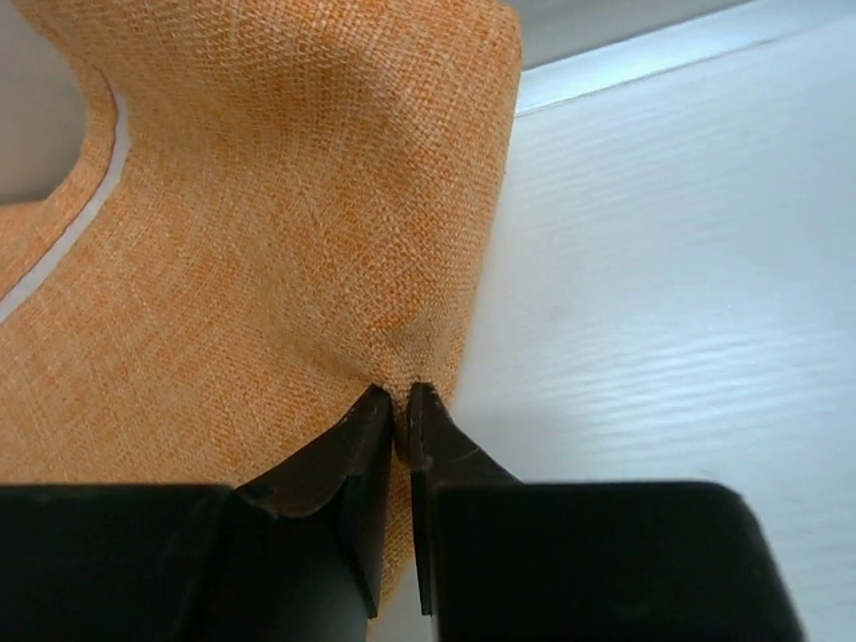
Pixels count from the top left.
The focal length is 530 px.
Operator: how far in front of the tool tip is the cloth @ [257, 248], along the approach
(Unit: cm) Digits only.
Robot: 5.1
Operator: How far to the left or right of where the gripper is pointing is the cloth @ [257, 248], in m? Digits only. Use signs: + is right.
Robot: -0.053
